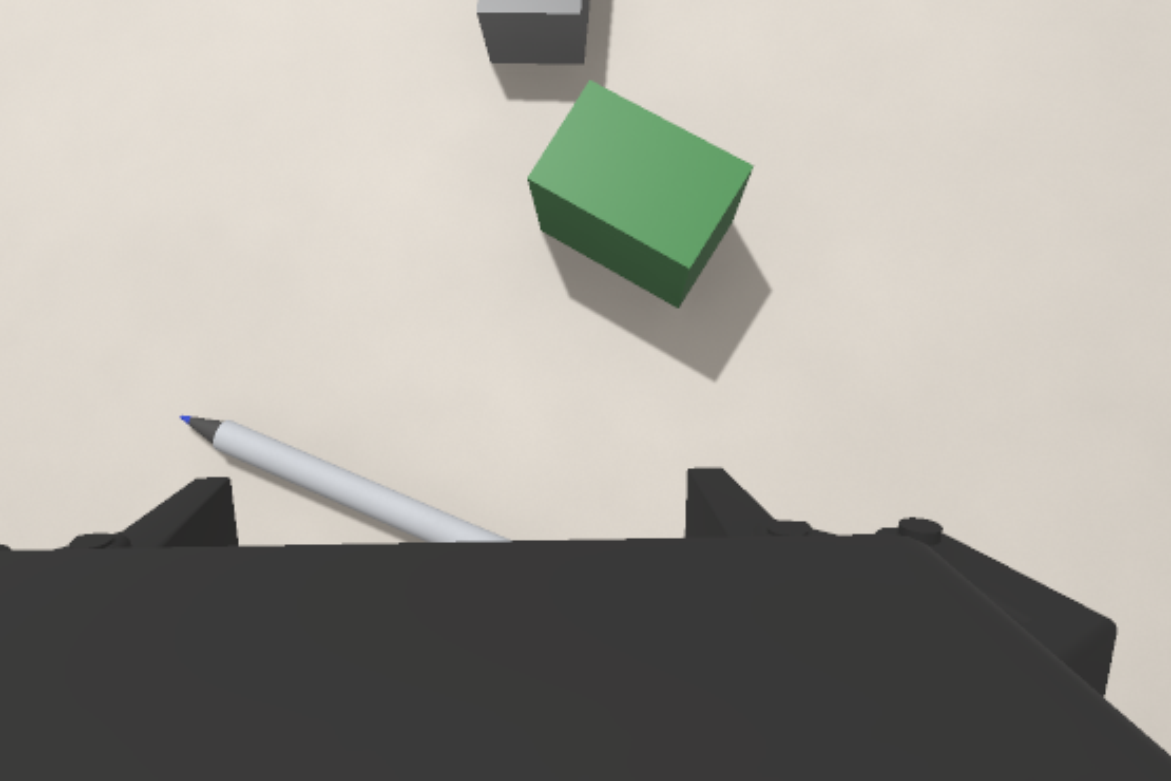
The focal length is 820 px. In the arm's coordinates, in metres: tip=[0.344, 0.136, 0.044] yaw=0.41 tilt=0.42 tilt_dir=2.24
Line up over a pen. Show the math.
Pen: at (338, 484)
Spot straight below the gripper: (519, 527)
Error right in the picture ≈ -0.043 m
Error up in the picture ≈ 0.011 m
Picture right, in the arm's axes = (cos(yaw), sin(yaw)) = (cos(0.41), sin(0.41)) = (0.917, 0.399)
Picture up, in the arm's axes = (-sin(yaw), cos(yaw)) = (-0.399, 0.917)
Move = error right * picture right + error up * picture up = -0.043 * (0.917, 0.399) + 0.011 * (-0.399, 0.917) = (-0.044, -0.007) m
Goal = tip + move = (0.344, 0.136) + (-0.044, -0.007) = (0.300, 0.129) m
Length of the move = sqrt((-0.044)^2 + (-0.007)^2) = 0.045 m
Lined up before the move (within 0.02 m)? 0.045 >= 0.02, so no
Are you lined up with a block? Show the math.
Block: at (636, 193)
Spot straight below the gripper: (519, 527)
Error right in the picture ≈ 0.030 m
Error up in the picture ≈ 0.070 m
Picture right, in the arm's axes = (cos(yaw), sin(yaw)) = (cos(0.41), sin(0.41)) = (0.917, 0.399)
Picture up, in the arm's axes = (-sin(yaw), cos(yaw)) = (-0.399, 0.917)
Move = error right * picture right + error up * picture up = 0.030 * (0.917, 0.399) + 0.070 * (-0.399, 0.917) = (0.000, 0.076) m
Goal = tip + move = (0.344, 0.136) + (0.000, 0.076) = (0.344, 0.212) m
Length of the move = sqrt(0.000^2 + 0.076^2) = 0.076 m
Lined up (within 0.02 m)? 0.076 >= 0.02, so no
